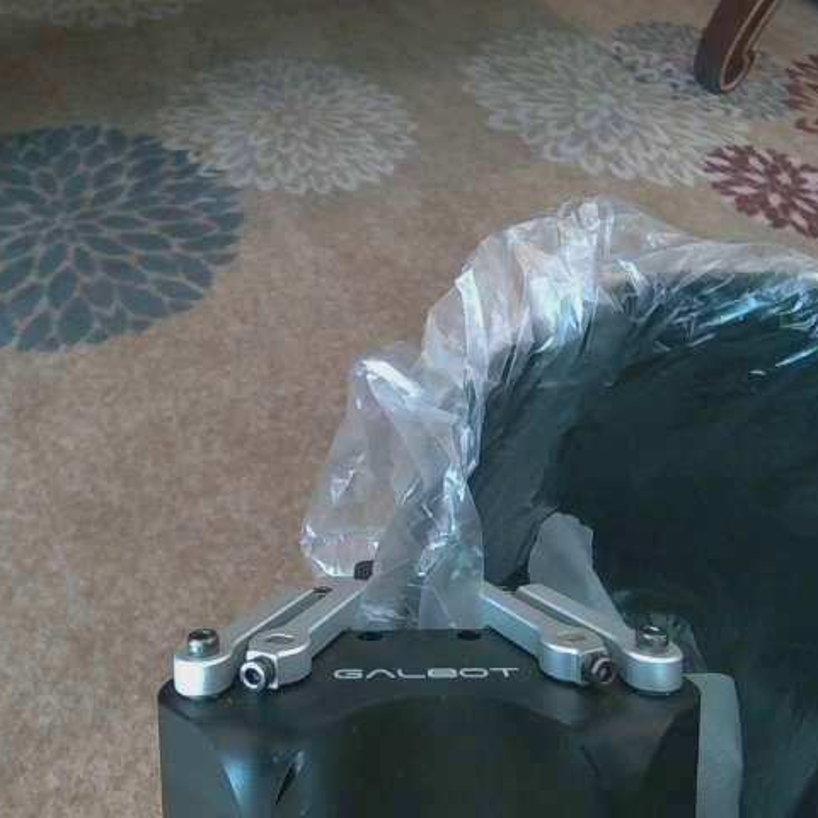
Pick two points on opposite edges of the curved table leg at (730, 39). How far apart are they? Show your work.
Real size ≈ 8.2 cm
Opposite edges: (705, 28), (752, 49)
Apparent size = √((752 − 705)² + (49 − 28)²) = 51 px
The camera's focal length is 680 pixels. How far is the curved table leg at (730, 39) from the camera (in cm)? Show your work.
Depth = focal length × real size / apparent size = 680 × 8.2 / 51 = 109.3 cm
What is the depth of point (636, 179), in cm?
90.2
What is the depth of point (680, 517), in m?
0.259
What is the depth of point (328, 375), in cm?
63.0
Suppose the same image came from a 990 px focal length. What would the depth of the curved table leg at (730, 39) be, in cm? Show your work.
Depth = focal length × real size / apparent size = 990 × 8.2 / 51 = 159.2 cm
